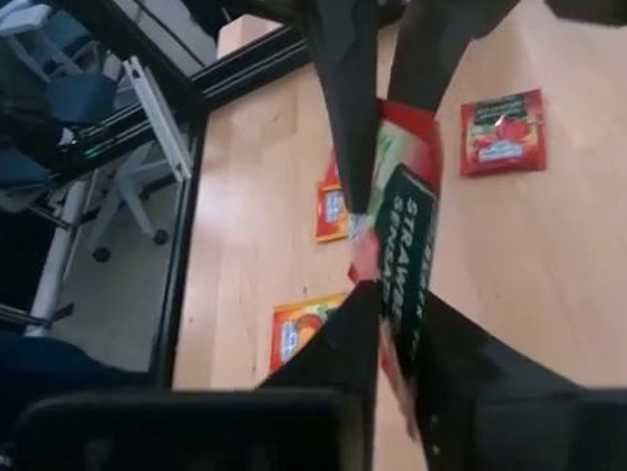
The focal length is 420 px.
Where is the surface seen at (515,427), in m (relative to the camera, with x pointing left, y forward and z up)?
(-0.023, 0.047, -0.022)

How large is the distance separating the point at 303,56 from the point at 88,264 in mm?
1983

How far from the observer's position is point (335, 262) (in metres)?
0.363

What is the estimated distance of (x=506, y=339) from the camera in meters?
0.266

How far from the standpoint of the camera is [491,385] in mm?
58

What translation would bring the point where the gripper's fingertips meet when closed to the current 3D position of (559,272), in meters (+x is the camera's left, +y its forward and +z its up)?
(-0.143, 0.159, -0.007)

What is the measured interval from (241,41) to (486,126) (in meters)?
0.415

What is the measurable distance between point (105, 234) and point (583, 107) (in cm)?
224.0

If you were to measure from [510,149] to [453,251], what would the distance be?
9.4 centimetres

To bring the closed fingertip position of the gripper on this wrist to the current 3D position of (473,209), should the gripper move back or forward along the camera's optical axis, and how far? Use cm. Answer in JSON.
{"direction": "forward", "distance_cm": 21.1}

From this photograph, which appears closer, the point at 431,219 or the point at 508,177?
the point at 431,219

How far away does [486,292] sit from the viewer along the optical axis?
0.286m

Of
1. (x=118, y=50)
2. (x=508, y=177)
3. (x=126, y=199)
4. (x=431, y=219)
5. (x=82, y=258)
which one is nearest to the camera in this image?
(x=431, y=219)

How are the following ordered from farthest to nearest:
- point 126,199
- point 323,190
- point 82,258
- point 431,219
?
point 82,258, point 126,199, point 323,190, point 431,219

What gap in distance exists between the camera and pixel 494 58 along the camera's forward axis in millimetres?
378

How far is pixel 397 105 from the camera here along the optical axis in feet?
0.337

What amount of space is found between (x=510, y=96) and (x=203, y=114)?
1.279 ft

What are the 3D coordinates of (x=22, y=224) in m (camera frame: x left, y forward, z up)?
(1.424, 2.197, 0.055)

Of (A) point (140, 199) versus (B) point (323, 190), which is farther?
(A) point (140, 199)

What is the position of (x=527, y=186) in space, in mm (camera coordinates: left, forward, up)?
(-160, 306, 37)

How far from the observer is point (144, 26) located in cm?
52.6

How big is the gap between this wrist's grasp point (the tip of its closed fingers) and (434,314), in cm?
2.4

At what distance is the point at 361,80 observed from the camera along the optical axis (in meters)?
0.110

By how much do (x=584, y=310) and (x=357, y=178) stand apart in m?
0.218

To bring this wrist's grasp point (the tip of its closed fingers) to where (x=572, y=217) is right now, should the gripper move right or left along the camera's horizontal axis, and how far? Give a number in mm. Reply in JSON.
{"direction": "right", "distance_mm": 159}

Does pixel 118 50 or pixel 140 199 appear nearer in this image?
pixel 118 50

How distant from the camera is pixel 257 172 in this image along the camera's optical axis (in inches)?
18.54
